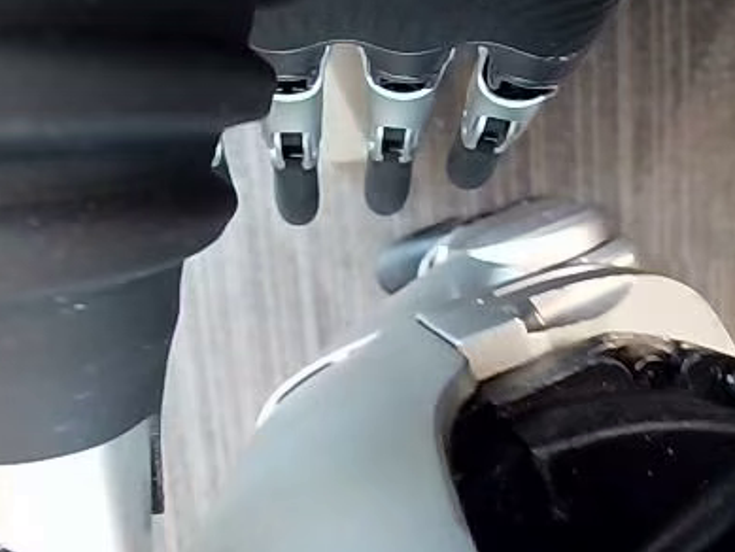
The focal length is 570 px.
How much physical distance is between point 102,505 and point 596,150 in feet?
1.864

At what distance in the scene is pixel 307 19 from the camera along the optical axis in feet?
0.249

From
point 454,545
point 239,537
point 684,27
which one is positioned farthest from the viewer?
point 684,27

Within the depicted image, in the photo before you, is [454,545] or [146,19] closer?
[146,19]

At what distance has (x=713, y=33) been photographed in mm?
549

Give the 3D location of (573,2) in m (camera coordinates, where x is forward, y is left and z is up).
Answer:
(0.079, -0.026, 0.034)

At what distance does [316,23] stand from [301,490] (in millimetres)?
75

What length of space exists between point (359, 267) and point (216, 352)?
0.166 metres

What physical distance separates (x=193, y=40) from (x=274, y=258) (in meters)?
0.509

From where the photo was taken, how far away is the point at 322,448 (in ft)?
0.369

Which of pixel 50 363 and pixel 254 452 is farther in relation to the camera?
pixel 254 452

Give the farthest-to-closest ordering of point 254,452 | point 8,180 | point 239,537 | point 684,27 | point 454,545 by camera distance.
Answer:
point 684,27 → point 254,452 → point 239,537 → point 454,545 → point 8,180

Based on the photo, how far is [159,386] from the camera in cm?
6.0

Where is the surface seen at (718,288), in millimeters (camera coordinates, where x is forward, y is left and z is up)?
(564, -330, -13)

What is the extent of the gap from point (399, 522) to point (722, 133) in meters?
0.601

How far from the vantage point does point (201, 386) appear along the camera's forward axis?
0.556 meters

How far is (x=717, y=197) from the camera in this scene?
0.557m

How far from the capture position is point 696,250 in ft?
1.835

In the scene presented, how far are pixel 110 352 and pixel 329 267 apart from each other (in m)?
0.494

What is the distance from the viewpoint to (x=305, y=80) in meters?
0.122

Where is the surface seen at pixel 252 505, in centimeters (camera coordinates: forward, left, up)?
(9.9, 2.1, -4.2)

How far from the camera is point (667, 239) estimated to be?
0.558m
